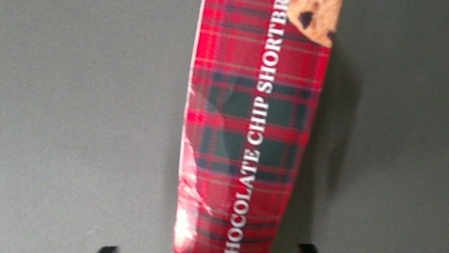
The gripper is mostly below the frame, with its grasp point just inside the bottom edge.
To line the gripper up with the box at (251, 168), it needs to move 1.8 cm to the right.
